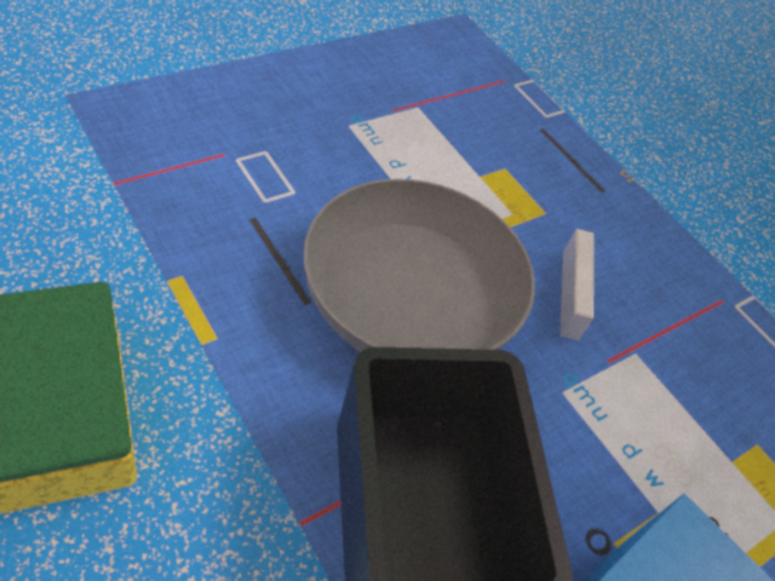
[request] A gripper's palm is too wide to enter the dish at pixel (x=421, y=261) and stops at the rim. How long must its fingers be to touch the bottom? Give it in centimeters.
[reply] 2.1
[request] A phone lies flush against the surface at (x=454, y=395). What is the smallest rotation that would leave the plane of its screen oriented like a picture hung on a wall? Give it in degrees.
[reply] 0
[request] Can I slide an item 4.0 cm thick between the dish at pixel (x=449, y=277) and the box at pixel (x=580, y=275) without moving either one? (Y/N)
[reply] N
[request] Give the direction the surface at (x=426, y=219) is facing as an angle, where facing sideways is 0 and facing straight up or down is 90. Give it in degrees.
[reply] 34
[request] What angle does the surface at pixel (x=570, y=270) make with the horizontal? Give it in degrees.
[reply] 88
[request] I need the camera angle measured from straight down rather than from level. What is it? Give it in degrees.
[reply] 39
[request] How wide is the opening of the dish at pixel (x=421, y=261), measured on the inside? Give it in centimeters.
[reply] 9.9
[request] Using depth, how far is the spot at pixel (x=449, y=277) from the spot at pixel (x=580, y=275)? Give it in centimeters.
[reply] 6.0
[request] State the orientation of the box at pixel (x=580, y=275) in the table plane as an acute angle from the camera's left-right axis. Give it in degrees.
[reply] 80
